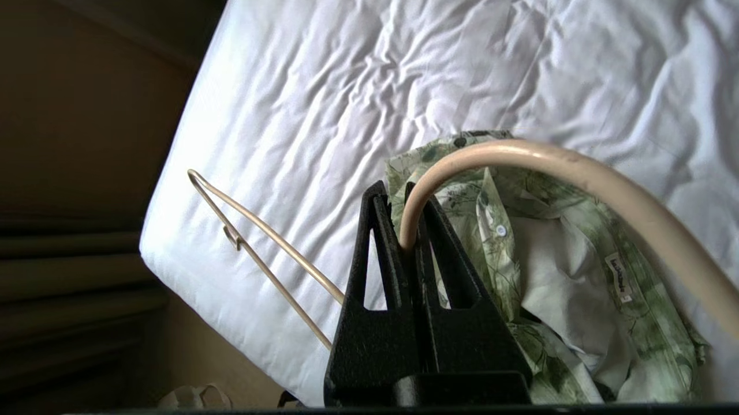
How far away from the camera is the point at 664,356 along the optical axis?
15.40 inches

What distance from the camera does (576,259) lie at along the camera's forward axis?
39.8 centimetres

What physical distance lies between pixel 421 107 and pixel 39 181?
4.395ft

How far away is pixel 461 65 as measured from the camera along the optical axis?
519 millimetres

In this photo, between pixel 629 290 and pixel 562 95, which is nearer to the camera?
pixel 629 290

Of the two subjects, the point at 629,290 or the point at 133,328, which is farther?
the point at 133,328

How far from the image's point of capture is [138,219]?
154.0 centimetres

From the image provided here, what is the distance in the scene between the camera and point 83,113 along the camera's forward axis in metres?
1.241

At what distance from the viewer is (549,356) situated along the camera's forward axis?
417 mm

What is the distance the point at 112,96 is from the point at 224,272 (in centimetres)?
104.5

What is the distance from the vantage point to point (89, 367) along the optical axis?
1415 mm

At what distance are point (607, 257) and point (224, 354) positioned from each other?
1369mm

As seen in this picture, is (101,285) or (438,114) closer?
(438,114)

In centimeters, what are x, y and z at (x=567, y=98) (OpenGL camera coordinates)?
(25.0, 14.1, -46.4)

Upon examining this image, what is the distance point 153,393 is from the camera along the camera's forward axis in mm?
1488

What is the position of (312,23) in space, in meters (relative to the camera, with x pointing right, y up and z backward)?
(-0.096, 0.313, -0.616)

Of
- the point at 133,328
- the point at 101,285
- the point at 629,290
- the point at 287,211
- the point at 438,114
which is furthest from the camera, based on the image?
the point at 133,328

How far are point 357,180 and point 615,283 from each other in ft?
1.166

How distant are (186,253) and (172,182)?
0.467 feet

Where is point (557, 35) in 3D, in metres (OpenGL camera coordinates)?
(0.242, 0.226, -0.473)

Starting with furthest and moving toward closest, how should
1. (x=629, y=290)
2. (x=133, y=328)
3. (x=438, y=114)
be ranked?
(x=133, y=328) > (x=438, y=114) > (x=629, y=290)

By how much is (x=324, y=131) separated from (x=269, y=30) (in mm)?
221

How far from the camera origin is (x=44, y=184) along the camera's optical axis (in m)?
1.219
